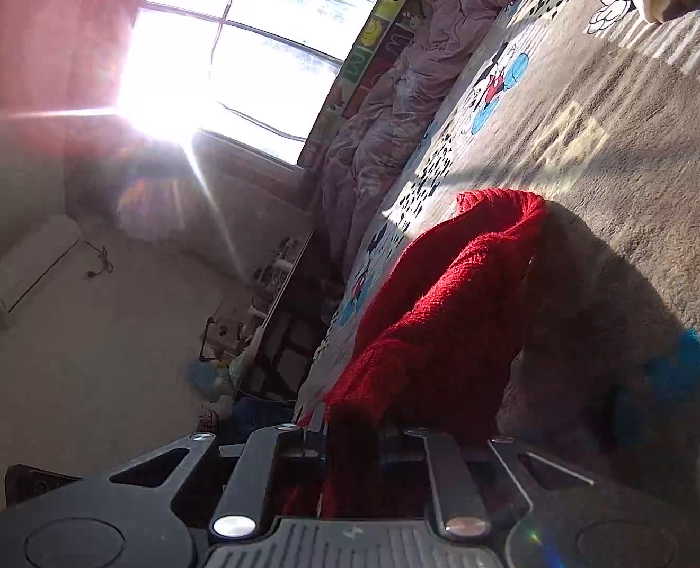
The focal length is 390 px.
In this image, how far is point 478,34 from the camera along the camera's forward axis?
1.034m

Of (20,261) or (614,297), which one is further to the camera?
(20,261)

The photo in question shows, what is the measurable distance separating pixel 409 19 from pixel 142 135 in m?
1.550

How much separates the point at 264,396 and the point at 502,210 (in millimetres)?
1579

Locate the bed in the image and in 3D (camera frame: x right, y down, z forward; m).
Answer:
(646, 172), at (0.175, -0.071, 0.180)

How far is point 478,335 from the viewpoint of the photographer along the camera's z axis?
5.81 inches

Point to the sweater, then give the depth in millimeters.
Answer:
(441, 311), 139 millimeters

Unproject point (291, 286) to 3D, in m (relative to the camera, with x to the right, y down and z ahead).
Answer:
(-0.282, 0.011, 1.903)

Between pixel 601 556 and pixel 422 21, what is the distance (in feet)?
5.715

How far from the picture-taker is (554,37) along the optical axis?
0.421 m

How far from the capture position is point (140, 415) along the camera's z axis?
1.637 m

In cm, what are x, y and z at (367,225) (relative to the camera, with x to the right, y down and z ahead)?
(6.6, -22.3, 150.3)

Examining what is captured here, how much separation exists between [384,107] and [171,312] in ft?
5.158

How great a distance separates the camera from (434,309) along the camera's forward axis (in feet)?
0.457

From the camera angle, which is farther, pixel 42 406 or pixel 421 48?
pixel 42 406

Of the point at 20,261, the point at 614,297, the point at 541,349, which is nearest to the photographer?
the point at 614,297

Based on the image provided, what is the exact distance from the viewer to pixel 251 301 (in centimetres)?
226.4

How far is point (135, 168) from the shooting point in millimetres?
2071

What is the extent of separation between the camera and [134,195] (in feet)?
7.199
